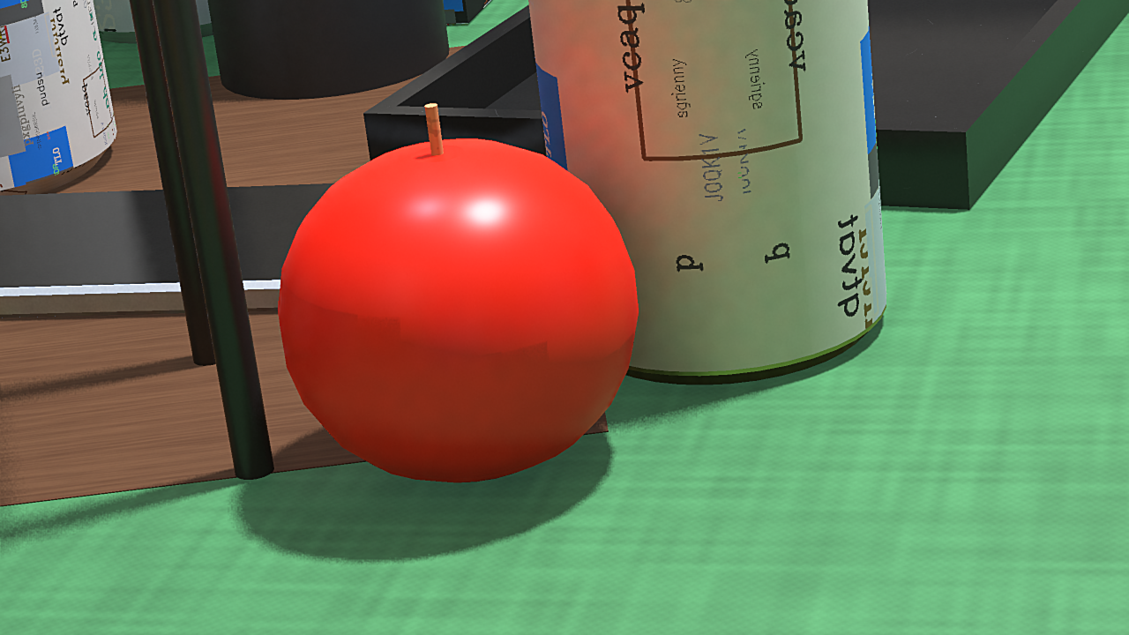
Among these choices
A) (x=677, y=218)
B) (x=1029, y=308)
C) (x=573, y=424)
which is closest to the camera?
(x=573, y=424)

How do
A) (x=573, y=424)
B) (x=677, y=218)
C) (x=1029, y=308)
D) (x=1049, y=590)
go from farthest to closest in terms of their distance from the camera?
(x=1029, y=308) > (x=677, y=218) > (x=573, y=424) > (x=1049, y=590)

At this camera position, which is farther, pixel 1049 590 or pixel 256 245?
pixel 256 245

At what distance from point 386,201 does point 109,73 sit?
38.4 centimetres

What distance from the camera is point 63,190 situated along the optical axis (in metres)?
0.735

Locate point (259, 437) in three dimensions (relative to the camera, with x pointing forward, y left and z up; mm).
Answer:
(530, 64, -25)

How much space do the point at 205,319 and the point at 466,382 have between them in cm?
12.7

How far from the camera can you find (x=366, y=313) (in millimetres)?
484

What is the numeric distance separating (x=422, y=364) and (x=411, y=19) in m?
0.335

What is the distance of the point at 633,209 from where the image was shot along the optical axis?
538 mm

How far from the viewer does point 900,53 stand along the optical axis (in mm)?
761

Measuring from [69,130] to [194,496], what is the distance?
231 mm

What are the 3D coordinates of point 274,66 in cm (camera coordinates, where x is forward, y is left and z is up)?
(79.5, 9.2, 7.9)

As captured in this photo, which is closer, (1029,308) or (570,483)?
(570,483)

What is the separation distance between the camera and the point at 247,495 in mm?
527

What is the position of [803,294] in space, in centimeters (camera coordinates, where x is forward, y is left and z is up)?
(54.4, -5.2, 0.5)

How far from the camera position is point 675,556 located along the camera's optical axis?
1.574 ft

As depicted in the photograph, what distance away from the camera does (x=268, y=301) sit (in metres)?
0.622

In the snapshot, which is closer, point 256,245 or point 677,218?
point 677,218

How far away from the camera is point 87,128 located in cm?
73.8

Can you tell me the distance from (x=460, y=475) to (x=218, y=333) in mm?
61

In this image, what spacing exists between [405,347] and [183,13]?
0.080 metres

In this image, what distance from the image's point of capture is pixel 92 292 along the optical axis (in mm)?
632
